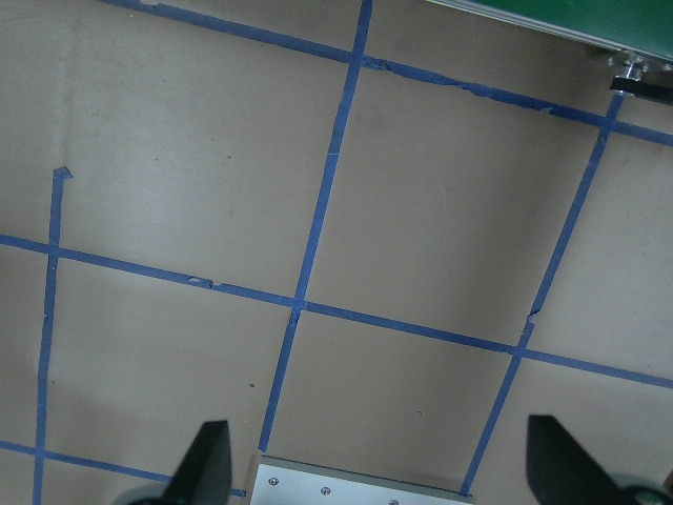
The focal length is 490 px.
How far away from the viewer does pixel (213, 136) sit (inches)? Tell me briefly.
Answer: Its depth is about 17.6 in.
Range to pixel (473, 166) (inches)? Tell me briefly.
Answer: It's 18.0 in away.
In this picture, how far from the camera is pixel (25, 59) (inches)? Tell me briefly.
Answer: Estimated at 16.8 in.
What's the 3D distance pixel (571, 209) to pixel (473, 166) (inches)? Tell me briefly.
Answer: That's roughly 4.2 in.
Can you tell how far pixel (571, 209) is from the camera (inches)? Tell me briefly.
Answer: It's 18.5 in away.
What's the length of the vector from pixel (589, 202) to pixel (577, 184) (inches)? Tell me briefly.
Answer: Around 0.9 in.
How far into the scene is pixel (162, 167), counting from the camera (inches)? Tell me briefly.
Answer: About 18.0 in from the camera.
